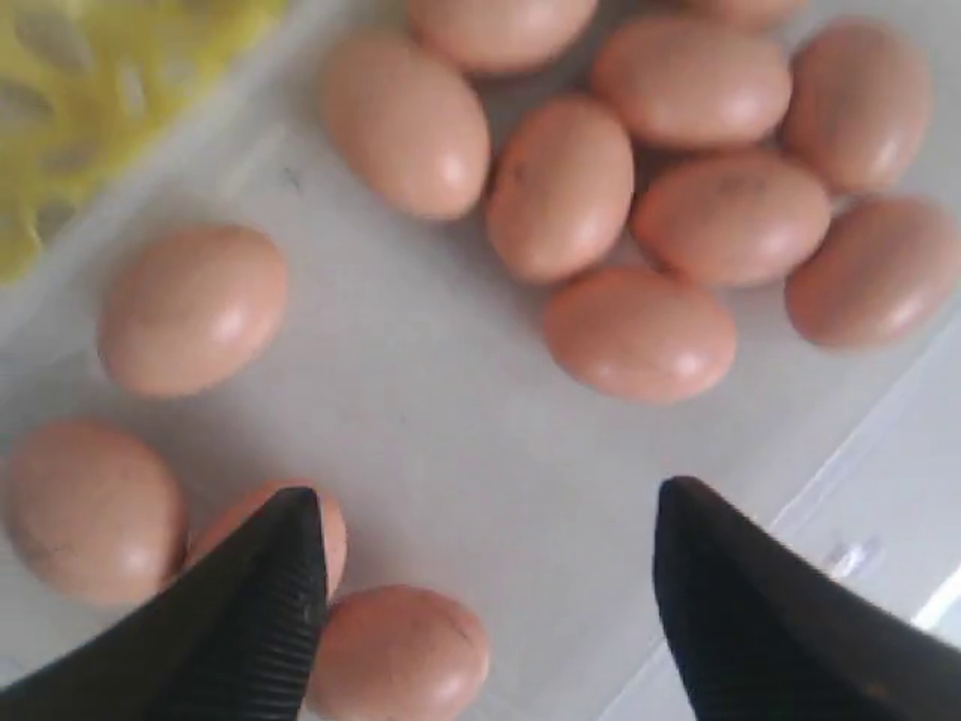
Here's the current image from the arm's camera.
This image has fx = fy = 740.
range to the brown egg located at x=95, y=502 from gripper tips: 13.4 centimetres
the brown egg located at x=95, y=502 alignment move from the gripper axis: left 10.4 centimetres, down 4.0 centimetres
